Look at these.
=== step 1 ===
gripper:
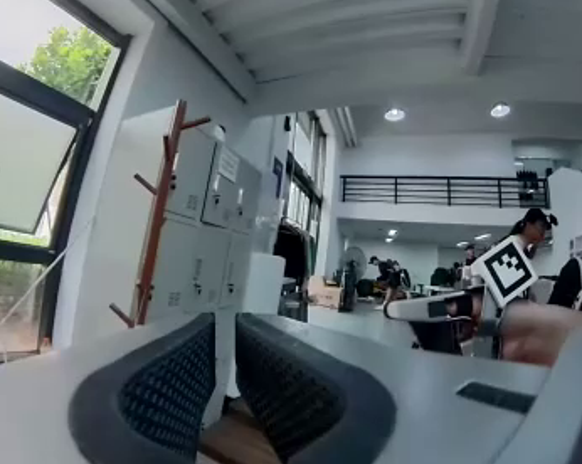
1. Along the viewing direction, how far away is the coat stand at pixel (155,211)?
0.66 metres
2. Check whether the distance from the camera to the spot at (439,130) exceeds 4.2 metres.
yes
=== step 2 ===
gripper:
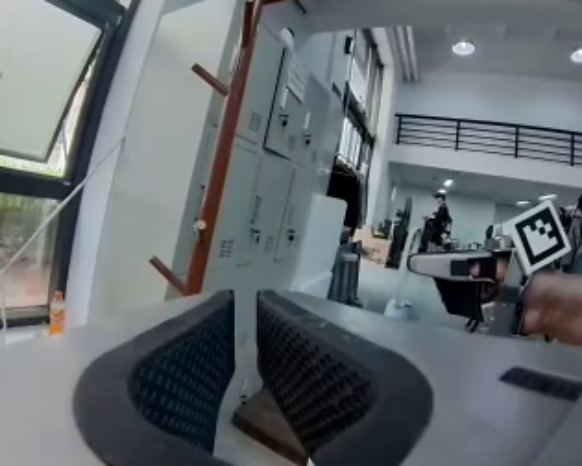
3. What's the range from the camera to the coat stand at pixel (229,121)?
0.49 metres
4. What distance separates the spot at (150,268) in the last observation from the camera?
0.81 metres
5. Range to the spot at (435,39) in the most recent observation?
5.43 metres
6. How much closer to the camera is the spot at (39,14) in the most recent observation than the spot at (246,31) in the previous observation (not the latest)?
1.05 metres
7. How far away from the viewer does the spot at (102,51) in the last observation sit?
0.90 metres
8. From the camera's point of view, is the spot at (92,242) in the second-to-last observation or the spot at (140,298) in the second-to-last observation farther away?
the spot at (92,242) in the second-to-last observation
